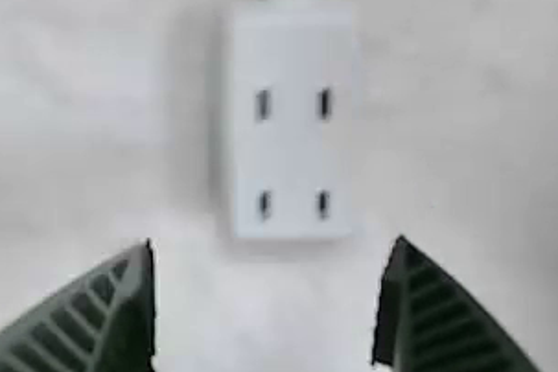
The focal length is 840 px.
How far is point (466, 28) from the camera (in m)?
0.17
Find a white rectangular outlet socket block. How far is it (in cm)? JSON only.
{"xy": [291, 83], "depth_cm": 18.0}
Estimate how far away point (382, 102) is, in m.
0.18
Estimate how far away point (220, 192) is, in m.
0.19
